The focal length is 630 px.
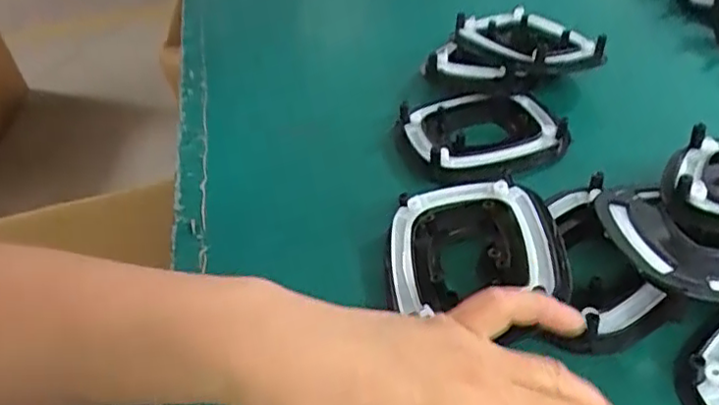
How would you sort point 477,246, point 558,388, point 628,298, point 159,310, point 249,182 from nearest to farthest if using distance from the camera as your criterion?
point 558,388 < point 159,310 < point 628,298 < point 477,246 < point 249,182

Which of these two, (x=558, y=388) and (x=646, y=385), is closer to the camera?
(x=558, y=388)

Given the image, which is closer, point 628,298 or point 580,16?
point 628,298

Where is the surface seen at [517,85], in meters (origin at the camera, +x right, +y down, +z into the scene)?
(0.115, -0.085, 0.461)

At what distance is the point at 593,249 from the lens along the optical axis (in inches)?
14.22

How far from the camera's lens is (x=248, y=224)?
2.333ft

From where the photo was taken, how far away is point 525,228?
33.9 centimetres

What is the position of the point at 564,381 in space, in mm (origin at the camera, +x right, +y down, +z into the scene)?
(79, 69, 245)

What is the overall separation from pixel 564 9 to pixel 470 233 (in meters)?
0.29

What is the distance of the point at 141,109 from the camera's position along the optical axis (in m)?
2.40

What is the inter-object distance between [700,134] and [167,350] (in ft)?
1.01

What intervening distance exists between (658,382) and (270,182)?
0.43m

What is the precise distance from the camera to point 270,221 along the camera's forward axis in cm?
70.9

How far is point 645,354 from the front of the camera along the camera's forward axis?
0.30m

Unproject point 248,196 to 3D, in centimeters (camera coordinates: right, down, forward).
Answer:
(-11.7, -0.7, 66.3)

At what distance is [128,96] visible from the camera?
2.51 metres

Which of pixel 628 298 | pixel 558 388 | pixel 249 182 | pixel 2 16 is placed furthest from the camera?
pixel 2 16

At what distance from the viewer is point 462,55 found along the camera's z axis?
49.7cm

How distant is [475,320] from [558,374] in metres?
0.04

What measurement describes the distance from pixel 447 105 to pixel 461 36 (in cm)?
7.4

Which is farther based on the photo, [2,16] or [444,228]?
[2,16]

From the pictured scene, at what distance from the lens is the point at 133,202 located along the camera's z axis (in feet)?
2.91
